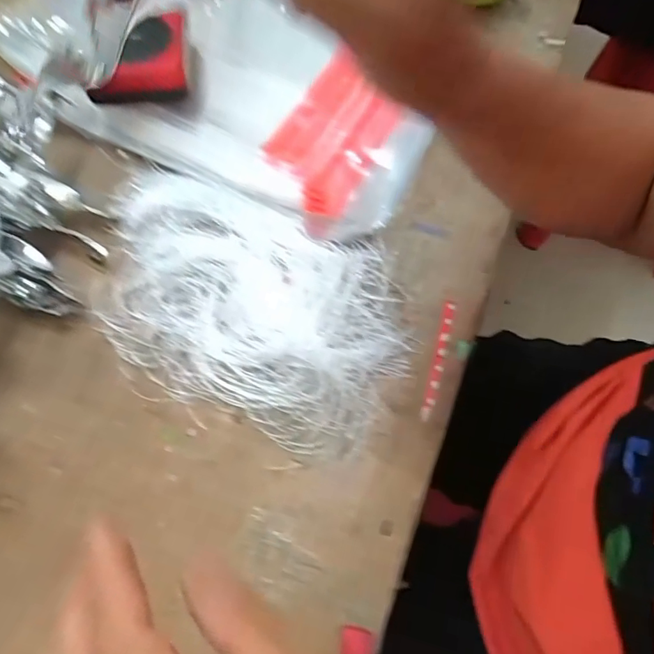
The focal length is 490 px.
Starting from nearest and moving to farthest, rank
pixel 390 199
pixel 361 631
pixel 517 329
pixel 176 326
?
pixel 361 631 < pixel 176 326 < pixel 390 199 < pixel 517 329

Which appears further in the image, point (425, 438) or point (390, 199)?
point (390, 199)

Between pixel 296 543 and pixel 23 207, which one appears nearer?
pixel 296 543

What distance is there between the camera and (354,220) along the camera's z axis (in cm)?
39.5

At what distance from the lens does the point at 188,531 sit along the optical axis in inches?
11.97

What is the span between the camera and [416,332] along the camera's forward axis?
14.18 inches

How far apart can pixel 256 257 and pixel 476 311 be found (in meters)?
0.173

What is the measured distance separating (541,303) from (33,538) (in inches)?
45.31

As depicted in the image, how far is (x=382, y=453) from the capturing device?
32.4 cm

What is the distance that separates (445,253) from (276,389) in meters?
0.174

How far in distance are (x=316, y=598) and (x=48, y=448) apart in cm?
20.7

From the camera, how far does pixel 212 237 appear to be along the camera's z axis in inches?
15.75

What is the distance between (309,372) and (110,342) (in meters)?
0.154

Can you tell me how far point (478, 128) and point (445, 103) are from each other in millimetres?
28

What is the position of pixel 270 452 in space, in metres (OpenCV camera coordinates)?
(-0.037, 0.083, 0.327)

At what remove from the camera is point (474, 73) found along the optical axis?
20.3cm

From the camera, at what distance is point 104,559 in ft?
0.541

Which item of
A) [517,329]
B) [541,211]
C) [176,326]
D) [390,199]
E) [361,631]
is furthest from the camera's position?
[517,329]

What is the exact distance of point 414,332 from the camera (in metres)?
0.360

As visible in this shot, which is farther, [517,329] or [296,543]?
[517,329]

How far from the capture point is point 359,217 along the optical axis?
1.299ft

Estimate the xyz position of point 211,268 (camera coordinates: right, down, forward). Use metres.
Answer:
(-0.091, -0.046, 0.388)

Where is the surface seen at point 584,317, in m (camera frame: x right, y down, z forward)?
(0.619, -0.024, 1.185)
